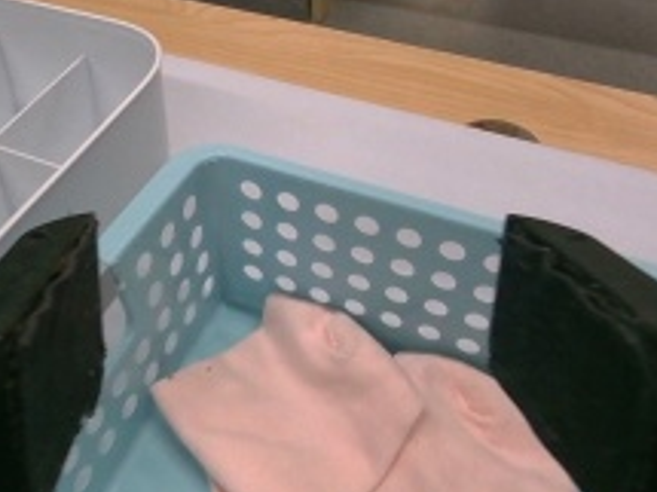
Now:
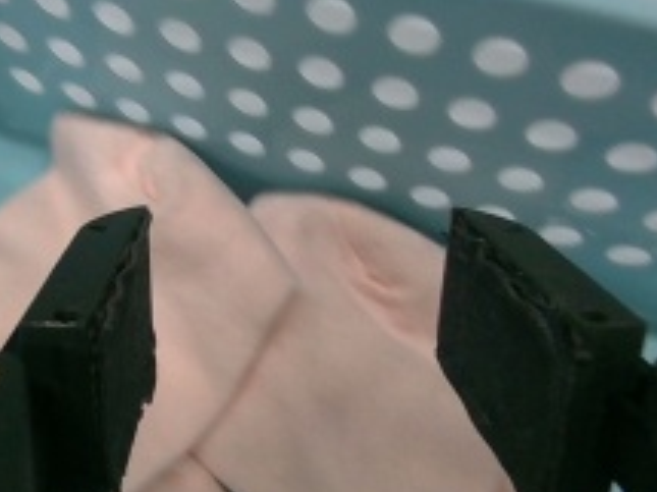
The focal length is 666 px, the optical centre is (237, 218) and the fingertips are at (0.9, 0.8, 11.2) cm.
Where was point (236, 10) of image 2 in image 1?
[399, 245]
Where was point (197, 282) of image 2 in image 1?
[363, 400]
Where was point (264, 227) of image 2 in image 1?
[404, 369]
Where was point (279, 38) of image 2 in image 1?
[421, 261]
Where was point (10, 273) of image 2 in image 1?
[242, 389]
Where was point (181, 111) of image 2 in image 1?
[352, 297]
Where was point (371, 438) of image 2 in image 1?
out of view
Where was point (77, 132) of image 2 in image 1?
[285, 306]
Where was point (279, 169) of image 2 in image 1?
[411, 337]
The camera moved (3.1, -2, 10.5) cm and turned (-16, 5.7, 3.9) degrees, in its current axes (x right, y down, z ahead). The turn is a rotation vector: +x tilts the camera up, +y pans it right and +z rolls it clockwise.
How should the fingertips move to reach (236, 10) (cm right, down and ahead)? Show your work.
Match in image 1: (399, 245)
Lens distortion: small
With the camera's turn undone = (399, 245) rotated by (16, -5.7, -3.9) degrees = (329, 48)
Disparity in x = 329 - 236 = 93 px
Pixels from centre = 329 - 237 = 92 px
Depth = (focal length * move right - pixels from centre * move ahead) / disparity = (666 * 3.1 - 92 * 10.5) / 93 = (2064.6 - 966) / 93 = 1098.6 / 93 = 11.8 cm
Right of the camera = (x - centre x) * depth / focal length = (236 - 237) * 11.8 / 666 = 0.0 cm
Down from the camera = (y - centre y) * depth / focal length = (10 - 218) * 11.8 / 666 = -3.7 cm
Offset = (right, down, depth) - fingertips = (0.0, -3.7, 11.8) - (0.9, 0.8, 11.2) = (-0.9, -4.5, 0.6) cm
Between the fingers? no
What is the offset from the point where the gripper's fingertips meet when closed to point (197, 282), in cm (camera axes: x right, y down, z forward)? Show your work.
Match in image 1: (363, 400)
Lens distortion: small
With the camera's turn undone = (363, 400) rotated by (16, -5.7, -3.9) degrees = (297, 202)
Disparity in x = 297 - 197 = 100 px
Pixels from centre = 297 - 237 = 60 px
Depth = (focal length * move right - pixels from centre * move ahead) / disparity = (666 * 3.1 - 60 * 10.5) / 100 = (2064.6 - 630) / 100 = 1434.6 / 100 = 14.3 cm
Right of the camera = (x - centre x) * depth / focal length = (197 - 237) * 14.3 / 666 = -0.9 cm
Down from the camera = (y - centre y) * depth / focal length = (282 - 218) * 14.3 / 666 = 1.4 cm
Offset = (right, down, depth) - fingertips = (-0.9, 1.4, 14.3) - (0.9, 0.8, 11.2) = (-1.8, 0.6, 3.1) cm
Between the fingers? no
